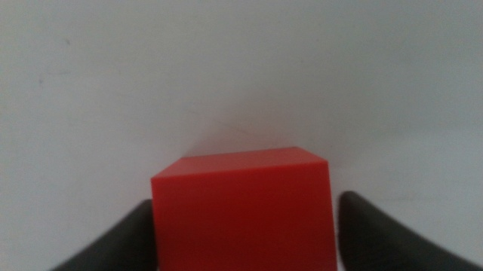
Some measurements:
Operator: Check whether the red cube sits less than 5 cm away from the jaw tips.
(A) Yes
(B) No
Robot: A
